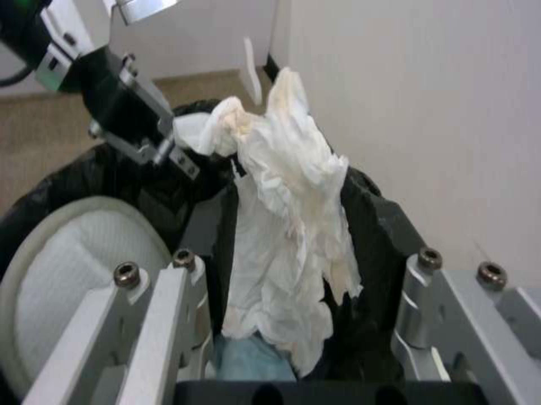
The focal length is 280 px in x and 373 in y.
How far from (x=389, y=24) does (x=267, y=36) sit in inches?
18.27

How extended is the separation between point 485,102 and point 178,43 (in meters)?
0.75

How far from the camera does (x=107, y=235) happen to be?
18.7 cm

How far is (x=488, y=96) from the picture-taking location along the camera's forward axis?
1.473 feet

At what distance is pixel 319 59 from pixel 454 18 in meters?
0.38

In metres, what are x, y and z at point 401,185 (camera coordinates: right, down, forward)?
(0.301, -0.029, 0.634)

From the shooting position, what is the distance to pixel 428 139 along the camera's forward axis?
555mm

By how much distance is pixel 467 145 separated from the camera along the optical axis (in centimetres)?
49.2

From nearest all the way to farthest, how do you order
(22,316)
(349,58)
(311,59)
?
(22,316)
(349,58)
(311,59)

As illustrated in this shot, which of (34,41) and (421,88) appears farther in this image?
(421,88)

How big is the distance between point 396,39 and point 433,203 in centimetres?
27.1

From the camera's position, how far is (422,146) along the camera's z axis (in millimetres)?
569

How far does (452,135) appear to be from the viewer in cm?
51.2

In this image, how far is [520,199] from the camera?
1.438 feet

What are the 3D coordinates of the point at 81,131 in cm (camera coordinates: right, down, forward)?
(-46.6, -13.1, 67.3)

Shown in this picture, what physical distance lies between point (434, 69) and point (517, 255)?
28.2 centimetres

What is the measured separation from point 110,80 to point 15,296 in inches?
4.52

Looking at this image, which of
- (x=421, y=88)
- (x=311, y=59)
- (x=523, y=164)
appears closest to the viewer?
(x=523, y=164)

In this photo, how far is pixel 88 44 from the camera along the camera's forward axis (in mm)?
173

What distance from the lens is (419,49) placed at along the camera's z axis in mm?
535

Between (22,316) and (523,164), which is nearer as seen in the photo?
(22,316)

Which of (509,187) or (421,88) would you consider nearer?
(509,187)

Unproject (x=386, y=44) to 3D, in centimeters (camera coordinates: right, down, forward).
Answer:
(25.1, -25.9, 59.5)
